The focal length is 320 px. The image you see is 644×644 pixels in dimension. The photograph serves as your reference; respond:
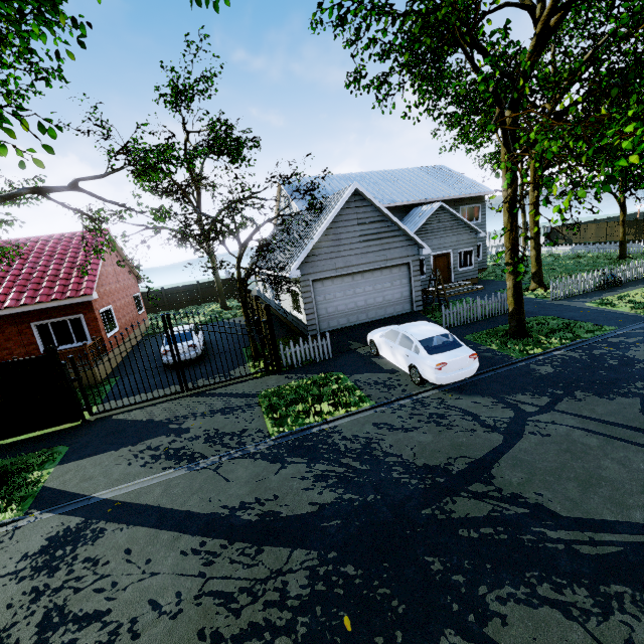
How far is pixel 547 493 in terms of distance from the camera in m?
5.46

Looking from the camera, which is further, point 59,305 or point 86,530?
point 59,305

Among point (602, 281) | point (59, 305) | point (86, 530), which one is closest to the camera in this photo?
point (86, 530)

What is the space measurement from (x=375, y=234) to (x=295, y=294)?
4.65m

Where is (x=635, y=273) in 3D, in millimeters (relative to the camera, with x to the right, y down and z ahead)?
(17552, -2733, 18031)

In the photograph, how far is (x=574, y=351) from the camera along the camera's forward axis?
10664 mm

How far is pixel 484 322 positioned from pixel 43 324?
1979 cm

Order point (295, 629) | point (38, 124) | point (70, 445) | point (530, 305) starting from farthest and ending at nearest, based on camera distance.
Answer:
point (530, 305), point (70, 445), point (295, 629), point (38, 124)

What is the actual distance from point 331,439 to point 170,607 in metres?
4.26

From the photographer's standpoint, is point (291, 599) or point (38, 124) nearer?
point (38, 124)

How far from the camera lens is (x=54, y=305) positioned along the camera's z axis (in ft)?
45.4

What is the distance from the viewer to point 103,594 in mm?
4887

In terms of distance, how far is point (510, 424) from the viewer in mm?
7430

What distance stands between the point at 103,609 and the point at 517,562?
594 cm

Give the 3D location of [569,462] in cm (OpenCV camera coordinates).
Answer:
(465, 264, 606)

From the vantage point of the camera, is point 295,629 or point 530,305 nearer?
point 295,629

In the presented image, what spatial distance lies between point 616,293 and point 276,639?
66.0 feet

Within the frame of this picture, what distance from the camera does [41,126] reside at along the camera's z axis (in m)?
3.81

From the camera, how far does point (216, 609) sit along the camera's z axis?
4434 mm

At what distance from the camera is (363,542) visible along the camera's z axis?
5.07 meters

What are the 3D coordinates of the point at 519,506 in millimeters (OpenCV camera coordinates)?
(3255, 3040, 5301)

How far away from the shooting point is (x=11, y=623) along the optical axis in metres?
4.66

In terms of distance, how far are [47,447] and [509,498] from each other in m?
11.8
